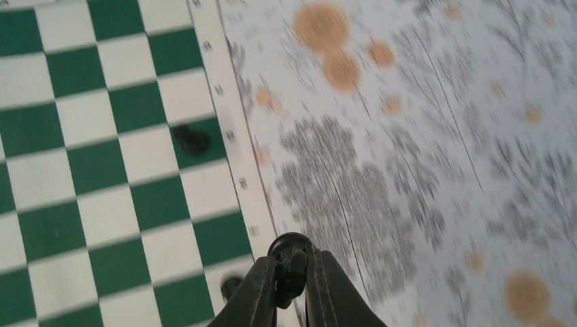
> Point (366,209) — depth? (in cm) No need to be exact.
The depth is 23 centimeters.
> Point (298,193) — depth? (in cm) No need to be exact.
The depth is 23 centimeters.
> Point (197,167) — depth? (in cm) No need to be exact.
The depth is 22 centimeters.
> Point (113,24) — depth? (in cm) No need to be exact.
The depth is 22 centimeters.
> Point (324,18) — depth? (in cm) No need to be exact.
The depth is 24 centimeters.
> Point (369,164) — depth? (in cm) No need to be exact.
The depth is 23 centimeters.
